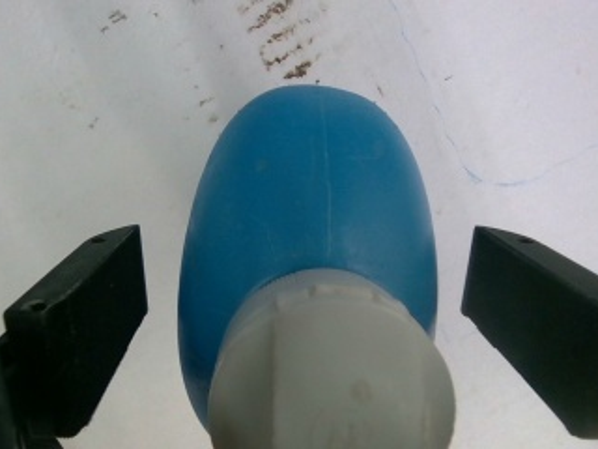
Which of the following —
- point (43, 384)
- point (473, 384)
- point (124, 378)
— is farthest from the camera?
point (473, 384)

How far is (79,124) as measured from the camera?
219 mm

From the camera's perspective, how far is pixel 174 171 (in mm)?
229

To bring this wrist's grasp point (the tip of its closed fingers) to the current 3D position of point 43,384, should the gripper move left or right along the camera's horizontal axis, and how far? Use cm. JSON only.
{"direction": "left", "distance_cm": 4.3}

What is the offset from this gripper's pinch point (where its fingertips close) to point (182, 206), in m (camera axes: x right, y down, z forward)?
(-0.068, -0.017, 0.119)

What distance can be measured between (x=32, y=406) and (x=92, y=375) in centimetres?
1.1

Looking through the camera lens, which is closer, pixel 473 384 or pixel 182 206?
pixel 182 206

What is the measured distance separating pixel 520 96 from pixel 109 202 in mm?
244

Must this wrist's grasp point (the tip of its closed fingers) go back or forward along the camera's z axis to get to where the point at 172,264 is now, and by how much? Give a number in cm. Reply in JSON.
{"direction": "forward", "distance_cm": 12.4}

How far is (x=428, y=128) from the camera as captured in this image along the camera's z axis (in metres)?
0.239

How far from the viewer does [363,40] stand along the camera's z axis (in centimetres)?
22.8

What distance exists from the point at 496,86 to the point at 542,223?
0.086 m

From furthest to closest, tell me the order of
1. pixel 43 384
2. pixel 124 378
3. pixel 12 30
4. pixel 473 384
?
1. pixel 473 384
2. pixel 124 378
3. pixel 12 30
4. pixel 43 384

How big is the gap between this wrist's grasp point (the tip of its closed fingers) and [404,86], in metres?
0.159

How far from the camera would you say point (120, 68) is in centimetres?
21.7

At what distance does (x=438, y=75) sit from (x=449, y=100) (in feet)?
0.050

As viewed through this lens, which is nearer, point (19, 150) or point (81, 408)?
point (81, 408)

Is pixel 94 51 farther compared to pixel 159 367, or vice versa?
pixel 159 367

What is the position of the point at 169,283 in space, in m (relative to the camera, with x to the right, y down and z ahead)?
(-0.078, 0.035, 0.238)

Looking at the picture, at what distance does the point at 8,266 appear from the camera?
22.7 centimetres

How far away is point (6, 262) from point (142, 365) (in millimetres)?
102

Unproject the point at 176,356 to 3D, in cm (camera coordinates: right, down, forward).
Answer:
(-7.6, 8.2, 24.6)

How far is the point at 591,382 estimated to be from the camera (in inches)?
2.86

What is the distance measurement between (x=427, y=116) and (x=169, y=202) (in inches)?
6.15

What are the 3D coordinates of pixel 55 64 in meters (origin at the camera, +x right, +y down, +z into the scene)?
(-0.135, -0.089, 0.213)

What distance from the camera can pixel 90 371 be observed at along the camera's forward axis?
74 millimetres

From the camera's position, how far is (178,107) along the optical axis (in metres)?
0.224
